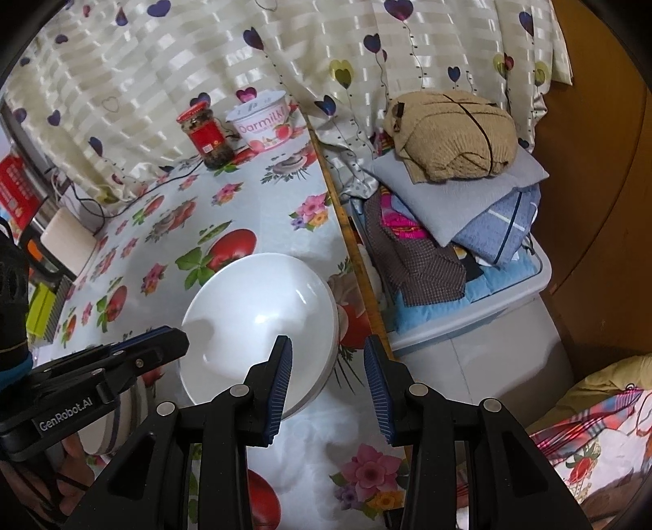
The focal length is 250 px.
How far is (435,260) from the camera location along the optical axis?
0.485 metres

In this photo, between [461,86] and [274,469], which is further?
[461,86]

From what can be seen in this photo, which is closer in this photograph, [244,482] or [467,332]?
[244,482]

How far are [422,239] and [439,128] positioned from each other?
0.236 metres

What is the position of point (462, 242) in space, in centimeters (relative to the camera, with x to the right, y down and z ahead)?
(28.1, -7.1, 45.7)

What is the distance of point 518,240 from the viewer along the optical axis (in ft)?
1.289

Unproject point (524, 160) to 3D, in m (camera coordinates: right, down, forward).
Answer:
(0.492, -0.288, 0.421)

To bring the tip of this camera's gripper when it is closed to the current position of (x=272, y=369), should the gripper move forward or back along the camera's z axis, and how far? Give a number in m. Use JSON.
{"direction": "back", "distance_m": 0.038}

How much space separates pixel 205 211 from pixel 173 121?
0.327m

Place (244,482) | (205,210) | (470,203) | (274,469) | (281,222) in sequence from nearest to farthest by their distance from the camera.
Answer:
(244,482)
(274,469)
(281,222)
(205,210)
(470,203)

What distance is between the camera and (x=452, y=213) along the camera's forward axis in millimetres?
419

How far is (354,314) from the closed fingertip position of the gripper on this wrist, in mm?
59

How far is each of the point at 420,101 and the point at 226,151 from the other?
1.317 feet

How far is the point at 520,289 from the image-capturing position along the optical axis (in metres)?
0.450

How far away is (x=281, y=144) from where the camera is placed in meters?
0.396

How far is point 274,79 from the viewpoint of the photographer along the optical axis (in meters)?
0.411

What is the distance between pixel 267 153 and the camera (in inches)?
15.42

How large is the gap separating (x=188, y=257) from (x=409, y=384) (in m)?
0.303

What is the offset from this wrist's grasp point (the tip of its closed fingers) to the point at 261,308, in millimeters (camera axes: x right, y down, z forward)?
(-48, -14, 47)

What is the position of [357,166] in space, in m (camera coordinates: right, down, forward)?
(0.079, -0.269, 0.562)

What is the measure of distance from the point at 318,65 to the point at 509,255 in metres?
0.566

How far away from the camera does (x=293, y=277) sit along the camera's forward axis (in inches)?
6.38

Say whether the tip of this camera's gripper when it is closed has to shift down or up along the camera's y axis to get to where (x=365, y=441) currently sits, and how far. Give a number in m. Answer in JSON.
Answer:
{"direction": "down", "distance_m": 0.071}

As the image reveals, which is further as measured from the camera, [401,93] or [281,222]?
[401,93]

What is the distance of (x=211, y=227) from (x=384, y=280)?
1.180ft

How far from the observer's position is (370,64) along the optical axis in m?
0.368

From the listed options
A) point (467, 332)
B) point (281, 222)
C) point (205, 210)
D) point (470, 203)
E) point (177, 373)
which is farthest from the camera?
point (467, 332)
